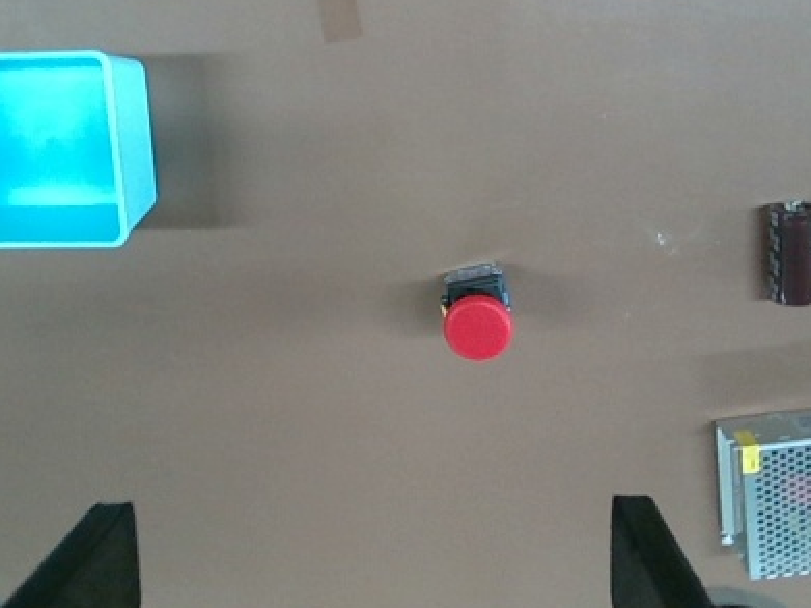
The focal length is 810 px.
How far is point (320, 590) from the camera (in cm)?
58.1
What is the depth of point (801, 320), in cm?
52.9
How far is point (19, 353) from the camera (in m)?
0.543
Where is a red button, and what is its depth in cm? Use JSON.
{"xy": [480, 328], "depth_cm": 45.3}
